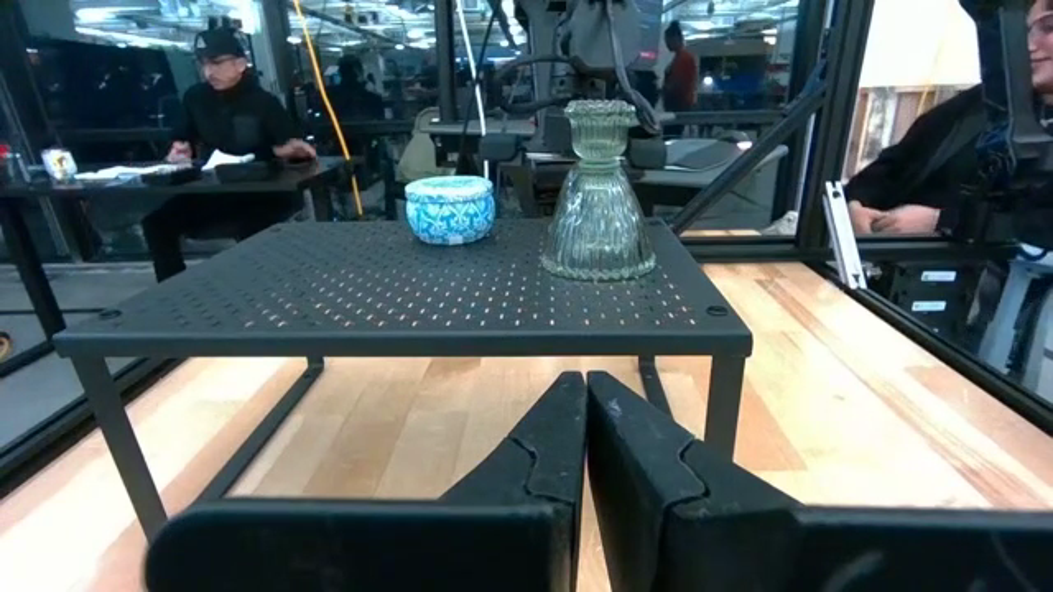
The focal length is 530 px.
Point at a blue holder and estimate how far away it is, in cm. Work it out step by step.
Location: (449, 209)
Edge pixels: (405, 213), (494, 208)
Span in the image = sqrt((494 - 405)**2 + (213 - 208)**2) = 89 px
Real span ~ 6.4 cm
Distance from the camera = focal length * real span / span in the image = 530 * 6.4 / 89 = 38.1 cm
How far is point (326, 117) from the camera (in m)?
2.87
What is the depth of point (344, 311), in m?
0.27
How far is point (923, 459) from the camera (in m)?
0.37
